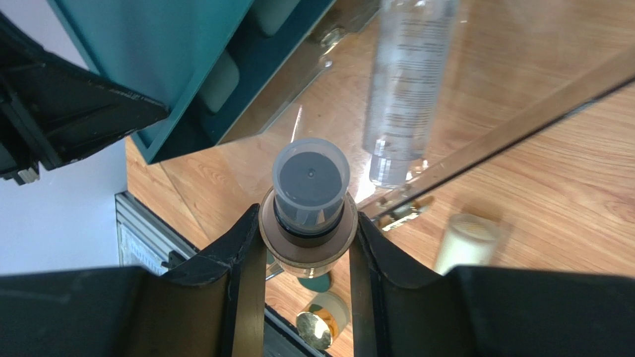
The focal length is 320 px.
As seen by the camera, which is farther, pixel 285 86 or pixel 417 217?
pixel 285 86

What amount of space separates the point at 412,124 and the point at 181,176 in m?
0.464

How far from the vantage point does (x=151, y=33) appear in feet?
0.795

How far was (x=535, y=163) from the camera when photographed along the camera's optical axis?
25.9 cm

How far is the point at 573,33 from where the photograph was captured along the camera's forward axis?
22.4 centimetres

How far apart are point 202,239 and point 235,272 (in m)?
0.539

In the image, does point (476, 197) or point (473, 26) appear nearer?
point (473, 26)

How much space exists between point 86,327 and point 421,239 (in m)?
0.337

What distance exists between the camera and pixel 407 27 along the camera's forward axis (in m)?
0.171

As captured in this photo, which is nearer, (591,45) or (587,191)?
(591,45)

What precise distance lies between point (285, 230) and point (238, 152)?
36.3 cm

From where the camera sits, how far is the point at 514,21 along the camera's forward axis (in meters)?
0.240

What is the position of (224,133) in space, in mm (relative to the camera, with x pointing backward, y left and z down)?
(-333, 92, -46)

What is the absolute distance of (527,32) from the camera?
0.238 m

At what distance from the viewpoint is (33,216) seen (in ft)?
2.001

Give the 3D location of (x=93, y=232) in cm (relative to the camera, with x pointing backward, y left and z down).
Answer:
(-73.4, 50.9, 12.8)

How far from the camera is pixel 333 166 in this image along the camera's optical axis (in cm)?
9.0

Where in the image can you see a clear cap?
[310, 178]
